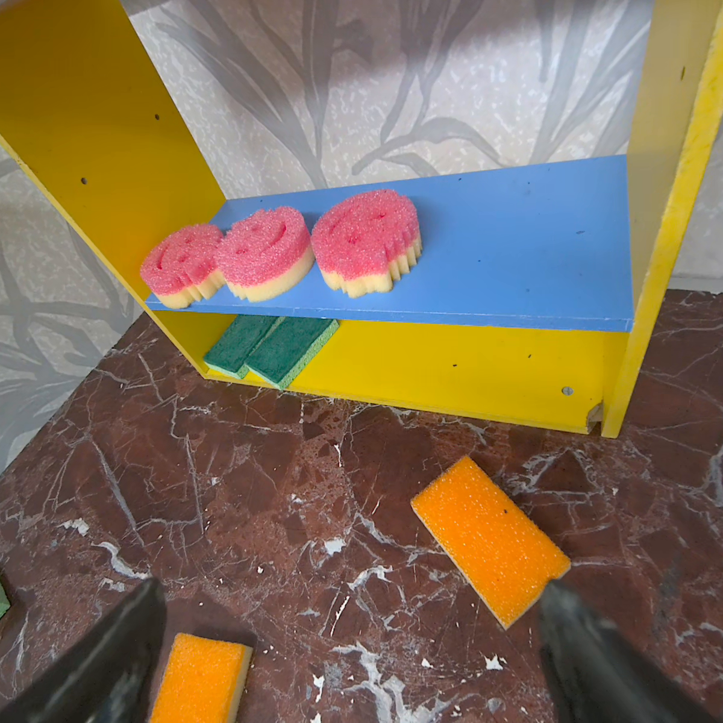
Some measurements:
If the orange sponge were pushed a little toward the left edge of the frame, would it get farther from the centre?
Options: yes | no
no
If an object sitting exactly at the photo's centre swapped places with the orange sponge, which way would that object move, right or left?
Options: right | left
right
